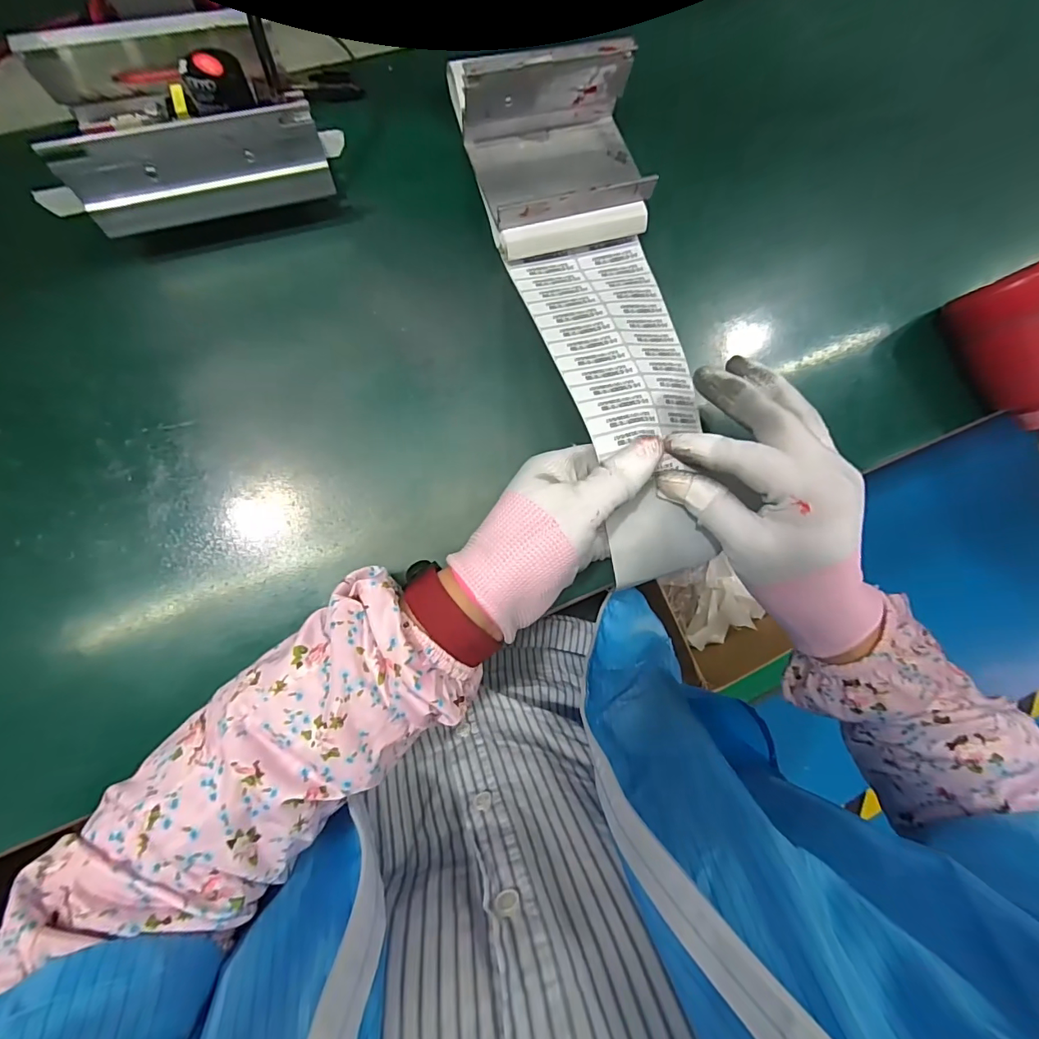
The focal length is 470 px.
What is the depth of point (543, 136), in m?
0.28
